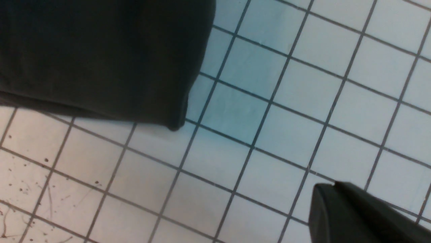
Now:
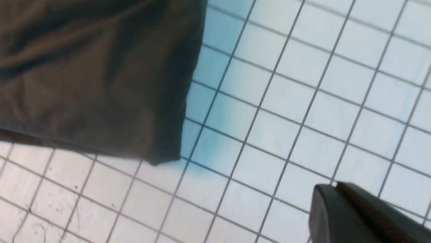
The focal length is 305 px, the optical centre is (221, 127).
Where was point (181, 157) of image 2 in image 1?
[187, 121]
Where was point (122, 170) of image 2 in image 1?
[109, 137]
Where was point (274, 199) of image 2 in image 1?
[307, 172]
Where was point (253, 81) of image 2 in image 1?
[283, 22]
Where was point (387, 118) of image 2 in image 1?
out of view
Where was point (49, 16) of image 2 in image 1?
out of view
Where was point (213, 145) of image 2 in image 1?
[230, 106]
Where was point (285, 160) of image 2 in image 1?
[323, 123]
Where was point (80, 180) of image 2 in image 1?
[52, 151]
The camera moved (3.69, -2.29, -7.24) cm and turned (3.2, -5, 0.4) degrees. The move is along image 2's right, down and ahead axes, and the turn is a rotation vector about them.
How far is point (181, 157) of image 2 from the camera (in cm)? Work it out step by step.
Match in image 1: (187, 121)
Lens distortion: small
Without the rotation = (187, 121) rotated by (-3.2, 5, -0.4) degrees = (214, 138)
Disparity in x = 214 - 181 = 33 px
Pixels from centre = 214 - 221 = -7 px
Depth = (focal length * move right - pixels from centre * move ahead) / disparity = (305 * 3.69 - (-7) * (-7.24)) / 33 = (1125.45 - 50.68) / 33 = 1074.77 / 33 = 32.6 cm
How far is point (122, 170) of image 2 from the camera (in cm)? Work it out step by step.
Match in image 1: (109, 137)
Lens distortion: small
Without the rotation = (109, 137) rotated by (-3.2, 5, -0.4) degrees = (138, 154)
Disparity in x = 138 - 122 = 16 px
Pixels from centre = 138 - 221 = -83 px
Depth = (focal length * move right - pixels from centre * move ahead) / disparity = (305 * 3.69 - (-83) * (-7.24)) / 16 = (1125.45 - 600.92) / 16 = 524.53 / 16 = 32.8 cm
